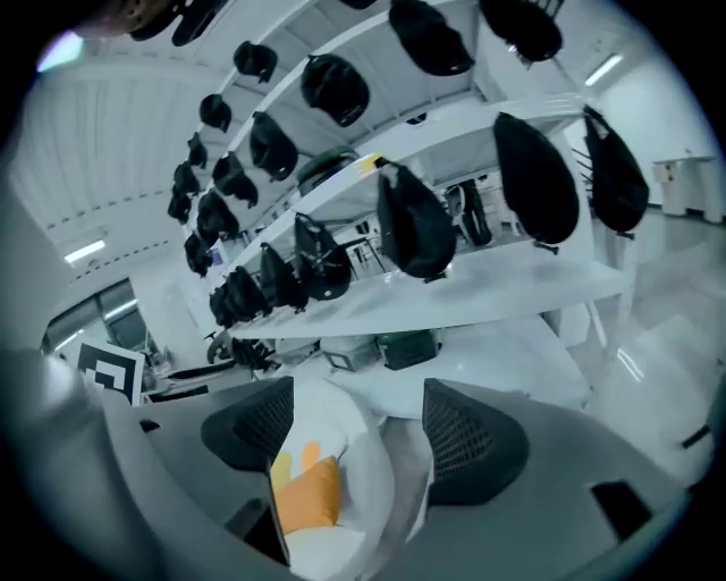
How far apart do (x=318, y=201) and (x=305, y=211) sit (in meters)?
0.048

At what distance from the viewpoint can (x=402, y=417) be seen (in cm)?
60.4

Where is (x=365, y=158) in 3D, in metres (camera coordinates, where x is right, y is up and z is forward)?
(0.017, 0.300, 0.313)

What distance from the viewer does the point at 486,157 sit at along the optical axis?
44.2 centimetres

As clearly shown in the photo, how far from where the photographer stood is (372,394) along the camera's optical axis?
746mm

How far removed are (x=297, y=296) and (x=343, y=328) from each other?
0.608 ft

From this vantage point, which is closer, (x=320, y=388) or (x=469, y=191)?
(x=320, y=388)

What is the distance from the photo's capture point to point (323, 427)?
52.0 centimetres

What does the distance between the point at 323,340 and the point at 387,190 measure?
35.65 inches

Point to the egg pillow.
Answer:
(312,489)

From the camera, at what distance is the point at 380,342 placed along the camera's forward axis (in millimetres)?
828

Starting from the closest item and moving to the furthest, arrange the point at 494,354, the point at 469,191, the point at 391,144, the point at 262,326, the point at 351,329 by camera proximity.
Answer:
the point at 391,144
the point at 351,329
the point at 494,354
the point at 262,326
the point at 469,191

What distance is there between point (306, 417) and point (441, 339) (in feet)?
2.547

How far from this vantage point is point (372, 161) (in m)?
0.312

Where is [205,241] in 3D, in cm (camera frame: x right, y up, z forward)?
(-81.1, 29.3, 71.0)

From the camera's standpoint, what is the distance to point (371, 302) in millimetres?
618

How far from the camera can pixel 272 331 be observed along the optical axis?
765mm

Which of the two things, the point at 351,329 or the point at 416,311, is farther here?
the point at 351,329
